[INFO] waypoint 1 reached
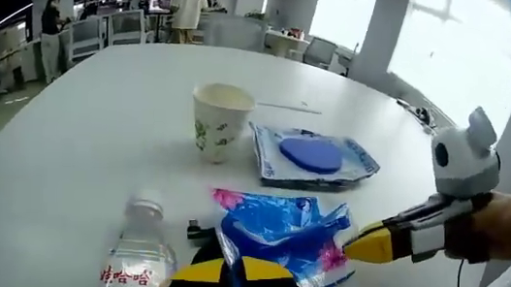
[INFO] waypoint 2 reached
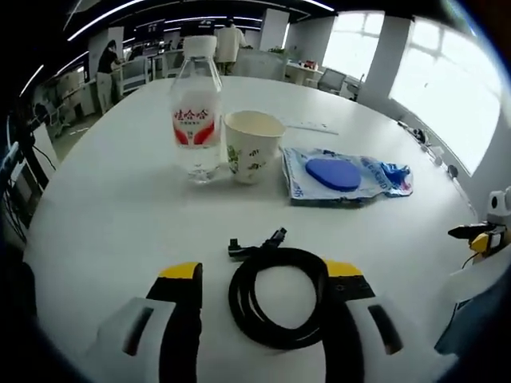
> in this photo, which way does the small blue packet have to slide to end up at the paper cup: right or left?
left
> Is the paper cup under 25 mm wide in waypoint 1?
nope
